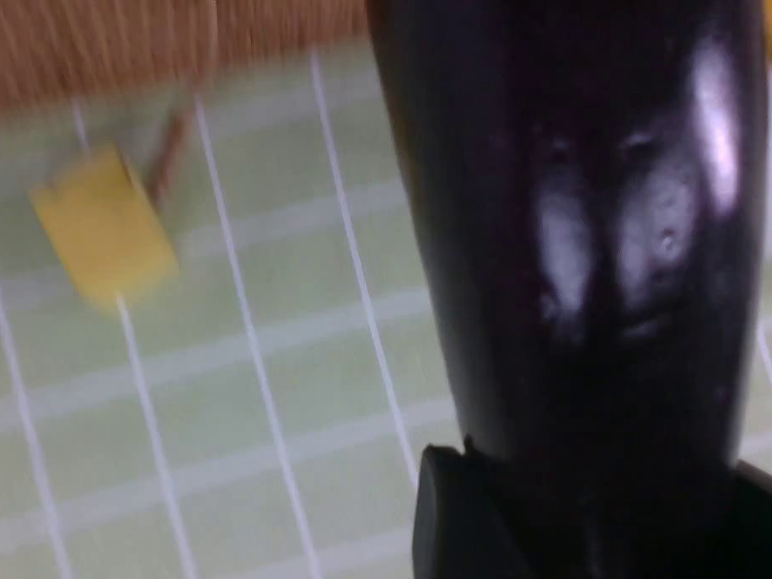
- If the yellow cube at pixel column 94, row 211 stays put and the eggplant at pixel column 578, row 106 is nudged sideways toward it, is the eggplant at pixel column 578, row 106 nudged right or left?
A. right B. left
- B
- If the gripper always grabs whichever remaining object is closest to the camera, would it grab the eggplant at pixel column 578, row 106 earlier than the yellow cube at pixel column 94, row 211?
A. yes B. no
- A
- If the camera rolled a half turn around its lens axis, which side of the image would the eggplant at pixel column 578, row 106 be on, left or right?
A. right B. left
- B
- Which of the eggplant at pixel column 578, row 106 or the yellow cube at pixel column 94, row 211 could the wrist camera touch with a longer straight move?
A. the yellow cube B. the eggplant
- A
